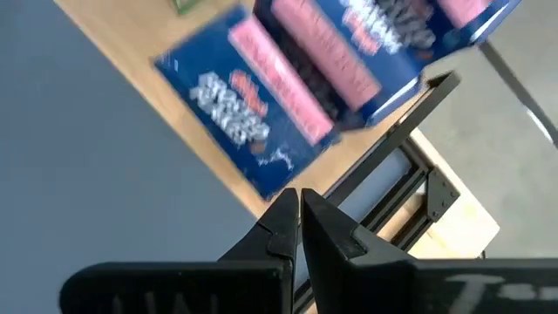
how long is the thing, the pink label at pixel [248, 37]
=> 5.6 cm.
